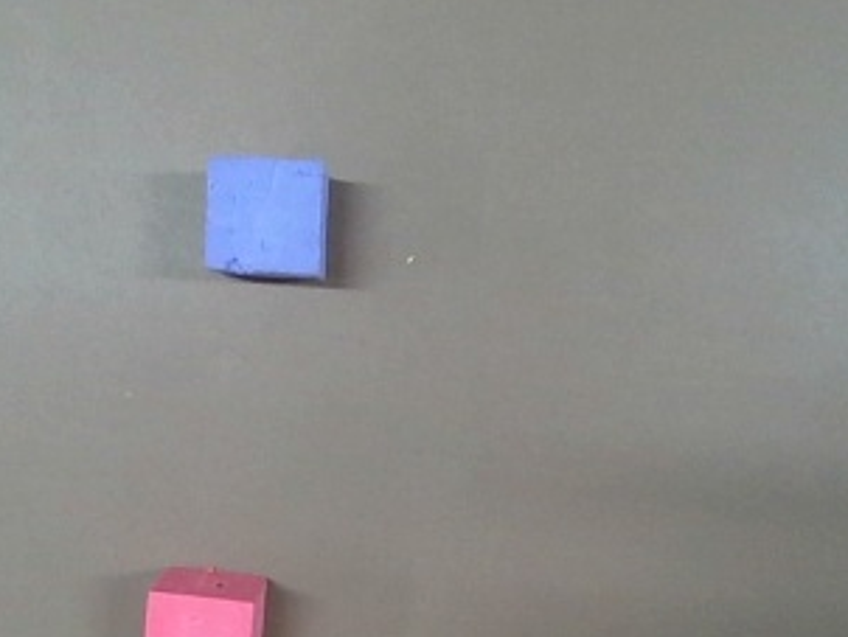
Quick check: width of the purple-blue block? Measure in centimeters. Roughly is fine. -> 6 centimetres.
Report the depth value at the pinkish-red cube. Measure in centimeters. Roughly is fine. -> 61 centimetres.
